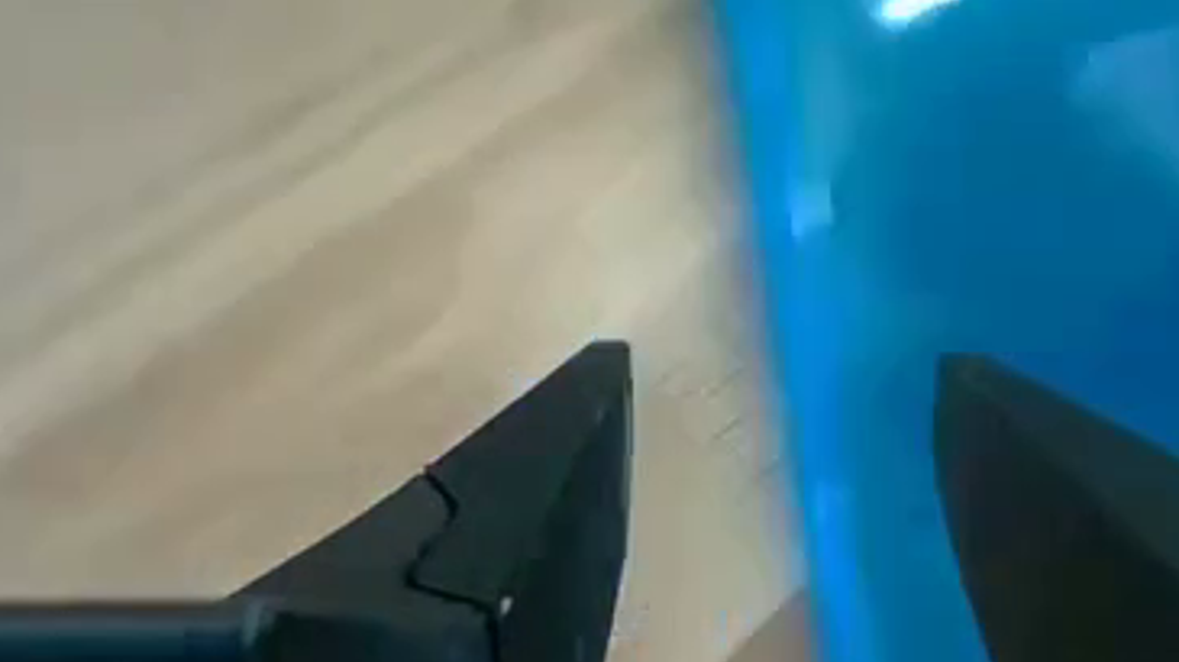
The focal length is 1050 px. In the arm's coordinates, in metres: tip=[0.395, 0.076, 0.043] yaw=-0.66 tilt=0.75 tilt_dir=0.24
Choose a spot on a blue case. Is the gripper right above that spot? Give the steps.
Blue case: at (1041, 20)
Spot straight below the gripper: (648, 414)
Gap right in the picture ≈ 0.068 m
Gap up in the picture ≈ 0.067 m
Picture right, in the arm's axes = (cos(yaw), sin(yaw)) = (cos(-0.66), sin(-0.66)) = (0.790, -0.613)
Picture up, in the arm's axes = (-sin(yaw), cos(yaw)) = (0.613, 0.790)
Move = gap right × picture right + gap up × picture up = 0.068 × (0.790, -0.613) + 0.067 × (0.613, 0.790) = (0.095, 0.011) m
New position = tip + move = (0.395, 0.076) + (0.095, 0.011) = (0.490, 0.087) m
Distance to move = √(0.095² + 0.011²) = 0.096 m
Lined up (within 0.02 m)? 0.096 ≥ 0.02, so no
